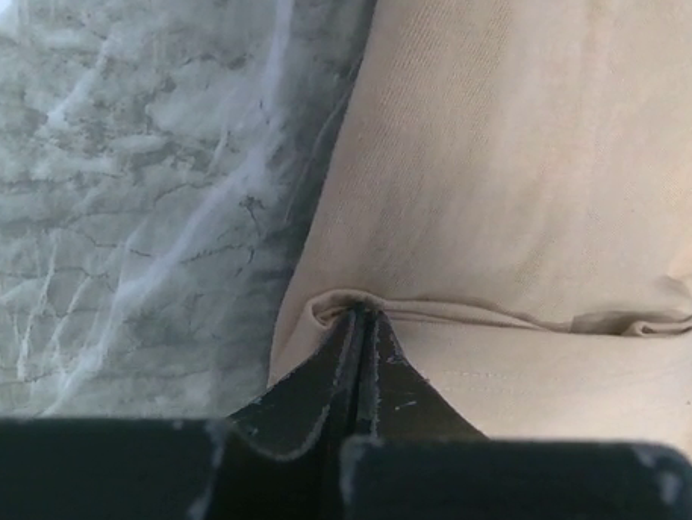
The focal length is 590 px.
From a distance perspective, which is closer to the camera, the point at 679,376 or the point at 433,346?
the point at 433,346

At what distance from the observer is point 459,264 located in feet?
0.487

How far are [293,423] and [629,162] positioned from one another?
125 millimetres

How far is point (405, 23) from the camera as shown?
116mm

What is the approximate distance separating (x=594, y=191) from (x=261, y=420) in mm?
116

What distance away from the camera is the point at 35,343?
127 millimetres

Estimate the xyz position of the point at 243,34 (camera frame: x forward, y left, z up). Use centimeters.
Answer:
(11.2, 1.9, 4.2)

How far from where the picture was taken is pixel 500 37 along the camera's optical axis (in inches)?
4.84

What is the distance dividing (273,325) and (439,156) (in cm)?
5.8

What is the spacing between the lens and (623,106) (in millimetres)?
147

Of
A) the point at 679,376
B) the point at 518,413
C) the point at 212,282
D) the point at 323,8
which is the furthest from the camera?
the point at 679,376

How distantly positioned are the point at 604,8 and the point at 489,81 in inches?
1.34

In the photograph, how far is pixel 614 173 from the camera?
15.7 cm

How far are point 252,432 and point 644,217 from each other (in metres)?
0.142

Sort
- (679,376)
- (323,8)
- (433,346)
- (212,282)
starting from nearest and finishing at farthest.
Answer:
1. (323,8)
2. (212,282)
3. (433,346)
4. (679,376)

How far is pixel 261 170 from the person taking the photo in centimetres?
12.7

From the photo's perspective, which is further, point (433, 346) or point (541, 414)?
point (541, 414)

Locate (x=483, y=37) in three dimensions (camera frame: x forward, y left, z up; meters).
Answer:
(0.122, -0.029, 0.047)

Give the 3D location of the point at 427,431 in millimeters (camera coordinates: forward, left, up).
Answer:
(77, -11, -22)

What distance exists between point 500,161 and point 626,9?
46 mm

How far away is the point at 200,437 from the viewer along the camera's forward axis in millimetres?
35

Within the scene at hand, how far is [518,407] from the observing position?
18.9 centimetres
